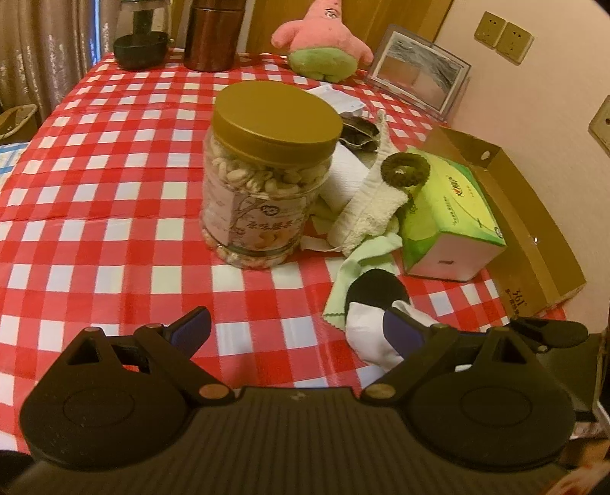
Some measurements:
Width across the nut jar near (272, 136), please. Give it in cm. ~8.8 cm
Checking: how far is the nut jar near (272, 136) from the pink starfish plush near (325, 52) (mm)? ~464 mm
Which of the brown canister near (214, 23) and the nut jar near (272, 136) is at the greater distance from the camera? the brown canister
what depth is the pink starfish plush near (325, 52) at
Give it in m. ~0.485 m
